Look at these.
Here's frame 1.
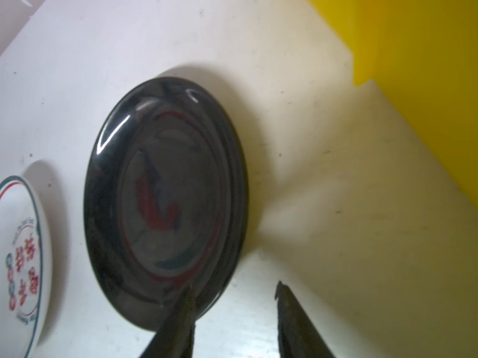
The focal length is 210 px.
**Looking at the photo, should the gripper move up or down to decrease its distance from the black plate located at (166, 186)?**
up

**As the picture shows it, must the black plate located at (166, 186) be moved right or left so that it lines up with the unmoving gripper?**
right

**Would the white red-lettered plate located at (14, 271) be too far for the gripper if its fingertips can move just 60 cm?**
No

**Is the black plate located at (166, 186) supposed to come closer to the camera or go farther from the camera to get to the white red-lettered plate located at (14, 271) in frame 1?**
farther

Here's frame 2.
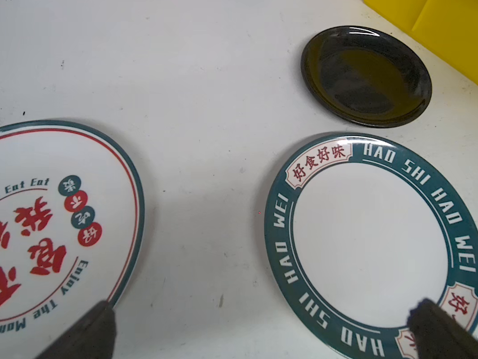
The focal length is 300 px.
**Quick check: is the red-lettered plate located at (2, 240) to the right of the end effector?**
No

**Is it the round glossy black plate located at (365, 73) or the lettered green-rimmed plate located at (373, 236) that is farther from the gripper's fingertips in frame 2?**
round glossy black plate

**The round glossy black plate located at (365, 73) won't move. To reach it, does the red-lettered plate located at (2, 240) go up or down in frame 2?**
up

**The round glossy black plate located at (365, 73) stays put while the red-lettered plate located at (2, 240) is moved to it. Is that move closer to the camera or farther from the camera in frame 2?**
farther

